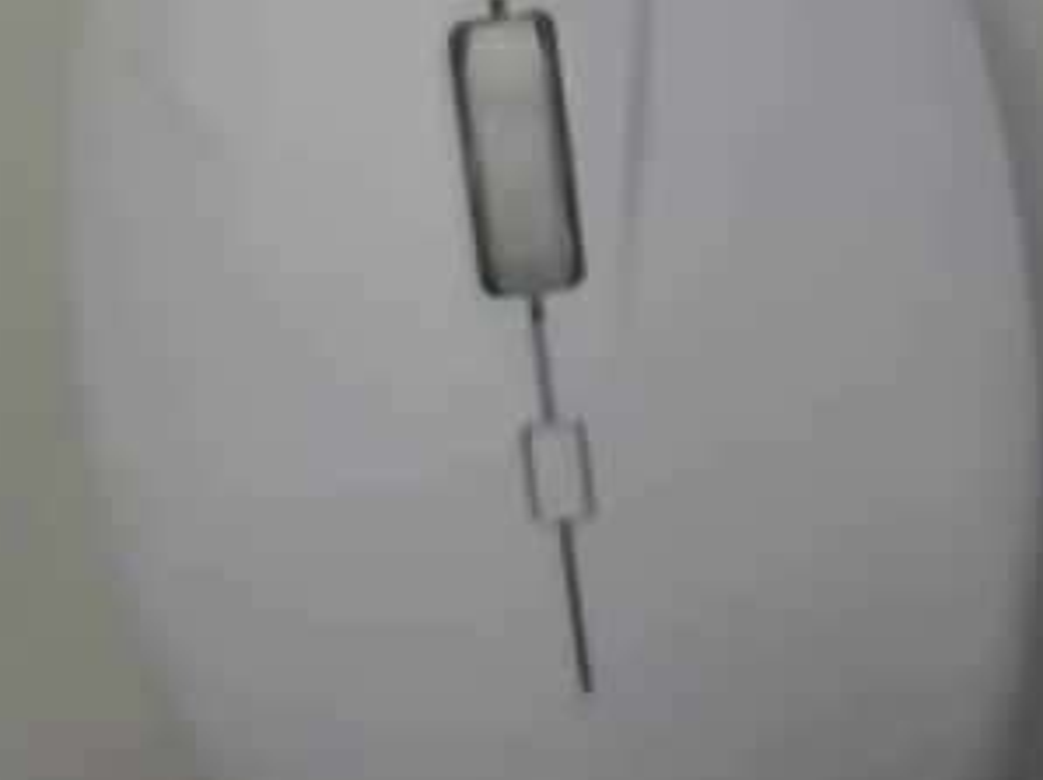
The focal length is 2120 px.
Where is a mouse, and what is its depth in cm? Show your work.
Pixel: (554, 299)
Edge pixels: (99, 493), (1038, 380)
Apparent span = √((1038 − 99)² + (493 − 380)²) = 946 px
Actual span ≈ 5.8 cm
Depth = focal length × actual span ÷ apparent span = 2120 × 5.8 ÷ 946 = 13.0 cm
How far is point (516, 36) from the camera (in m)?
0.122
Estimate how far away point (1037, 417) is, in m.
0.130
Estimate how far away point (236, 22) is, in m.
0.126
